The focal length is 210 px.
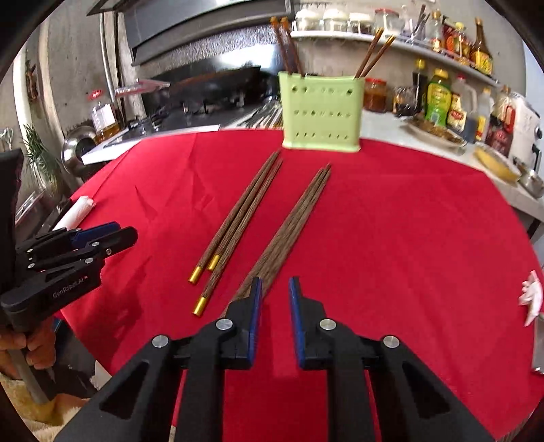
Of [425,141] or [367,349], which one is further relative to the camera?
[425,141]

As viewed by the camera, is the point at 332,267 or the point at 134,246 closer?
the point at 332,267

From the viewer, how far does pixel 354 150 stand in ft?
1.080

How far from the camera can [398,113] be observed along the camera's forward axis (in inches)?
22.41

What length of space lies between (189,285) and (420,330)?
7.67 inches

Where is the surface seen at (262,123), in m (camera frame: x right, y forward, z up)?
(-0.032, 0.487, 0.279)

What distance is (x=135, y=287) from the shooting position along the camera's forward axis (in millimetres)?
166

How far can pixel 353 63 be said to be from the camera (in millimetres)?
553

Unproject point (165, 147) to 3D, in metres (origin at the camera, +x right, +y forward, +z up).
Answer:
(-0.272, 0.440, 0.210)

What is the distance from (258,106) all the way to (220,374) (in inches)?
30.63

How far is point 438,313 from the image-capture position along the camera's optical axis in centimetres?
12.4

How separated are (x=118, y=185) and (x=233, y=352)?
0.427 m

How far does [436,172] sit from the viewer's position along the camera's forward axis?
0.278 m

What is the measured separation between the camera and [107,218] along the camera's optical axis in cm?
25.3

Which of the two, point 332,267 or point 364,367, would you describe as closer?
point 364,367

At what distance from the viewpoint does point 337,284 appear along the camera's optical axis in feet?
0.522

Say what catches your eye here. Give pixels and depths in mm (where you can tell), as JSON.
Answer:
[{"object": "pale green perforated utensil holder", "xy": [321, 112], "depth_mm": 296}, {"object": "crumpled tissue", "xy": [532, 299]}]

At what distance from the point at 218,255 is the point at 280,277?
5.9 centimetres
